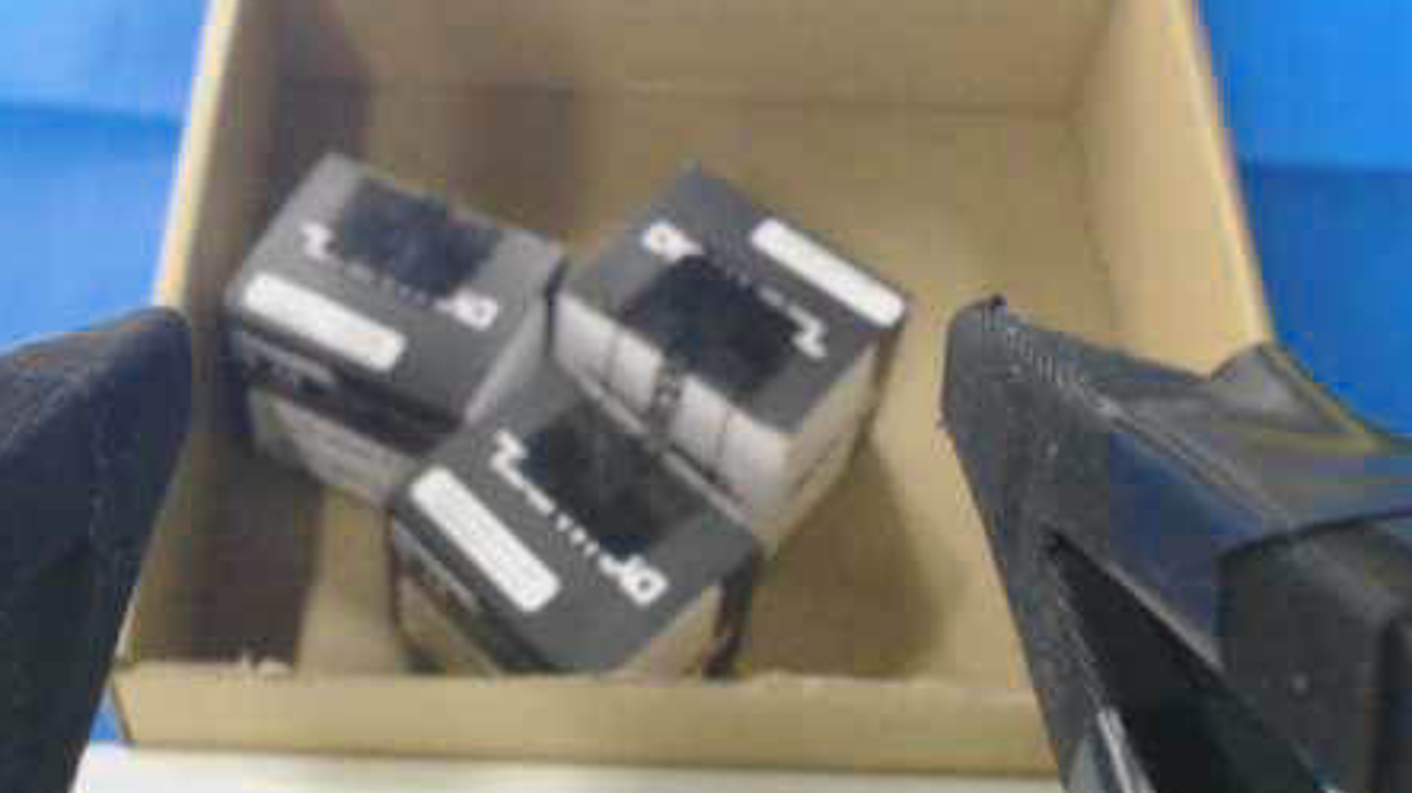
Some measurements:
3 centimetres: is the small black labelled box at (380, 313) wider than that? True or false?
True.

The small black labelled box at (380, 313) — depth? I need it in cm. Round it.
42

